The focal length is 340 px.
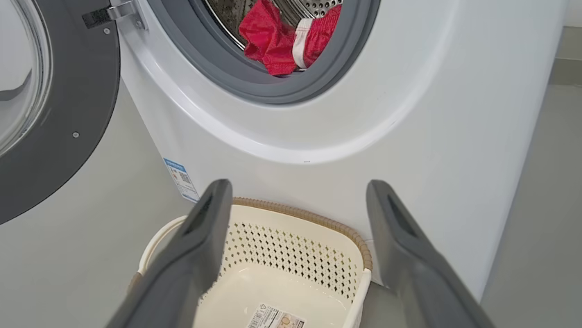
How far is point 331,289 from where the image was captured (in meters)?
0.528

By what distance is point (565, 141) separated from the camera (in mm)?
716

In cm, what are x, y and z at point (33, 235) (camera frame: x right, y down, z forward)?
(-59.6, 16.5, 76.9)

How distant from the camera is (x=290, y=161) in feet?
1.466

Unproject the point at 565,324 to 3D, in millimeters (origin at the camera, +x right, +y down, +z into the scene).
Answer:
(365, 214, 443)

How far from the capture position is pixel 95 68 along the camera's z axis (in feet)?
1.502

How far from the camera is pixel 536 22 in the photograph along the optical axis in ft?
0.713

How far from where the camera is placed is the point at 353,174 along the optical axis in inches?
15.51

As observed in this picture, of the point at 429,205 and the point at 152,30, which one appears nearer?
the point at 429,205

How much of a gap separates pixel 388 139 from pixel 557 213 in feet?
1.482

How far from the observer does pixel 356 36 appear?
31.0 cm

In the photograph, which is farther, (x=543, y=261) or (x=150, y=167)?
(x=150, y=167)

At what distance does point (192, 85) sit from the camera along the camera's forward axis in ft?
1.647

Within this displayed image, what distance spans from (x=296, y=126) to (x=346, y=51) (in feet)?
0.420

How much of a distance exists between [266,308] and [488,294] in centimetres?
33.1

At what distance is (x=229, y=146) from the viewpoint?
1.662 ft

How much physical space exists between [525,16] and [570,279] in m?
0.458

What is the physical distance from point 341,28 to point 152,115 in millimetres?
400

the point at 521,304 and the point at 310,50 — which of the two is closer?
the point at 310,50

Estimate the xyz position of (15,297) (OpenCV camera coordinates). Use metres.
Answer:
(-0.533, 0.257, 0.637)

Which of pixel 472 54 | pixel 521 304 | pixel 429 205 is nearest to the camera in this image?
pixel 472 54

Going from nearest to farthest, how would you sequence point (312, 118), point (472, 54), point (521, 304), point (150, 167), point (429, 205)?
point (472, 54) → point (429, 205) → point (312, 118) → point (521, 304) → point (150, 167)

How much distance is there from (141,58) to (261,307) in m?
0.427
